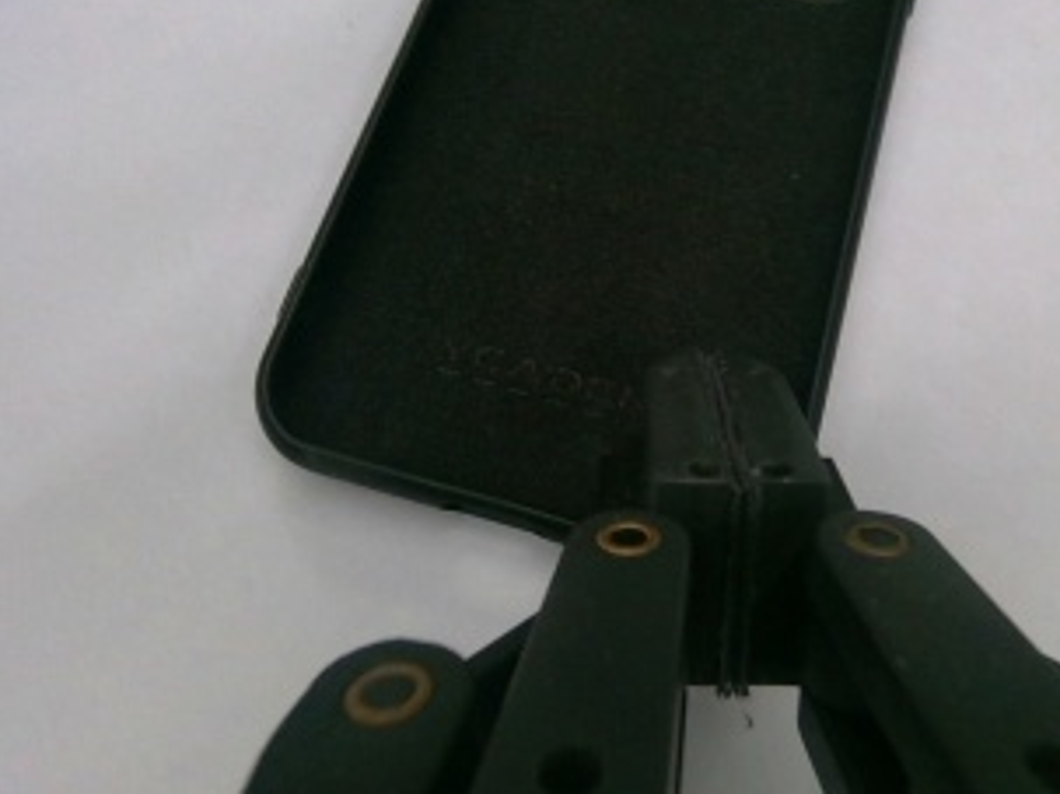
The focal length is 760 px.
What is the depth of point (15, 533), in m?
0.108
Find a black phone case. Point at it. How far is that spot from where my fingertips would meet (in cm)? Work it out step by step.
Where the fingertips would meet: at (695, 424), depth ≈ 11.4 cm
Black phone case: at (596, 211), depth ≈ 11.6 cm
Ahead = object depth - fingertip depth = 11.6 - 11.4 = 0.2 cm
Right of the fingertips ≈ -1.5 cm
Down from the fingertips ≈ -3.2 cm
Distance = √(ahead² + right² + down²) = √(0.2² + (-1.5)² + (-3.2)²) = 3.5 cm
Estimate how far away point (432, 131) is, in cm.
12.6
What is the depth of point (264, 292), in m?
0.120
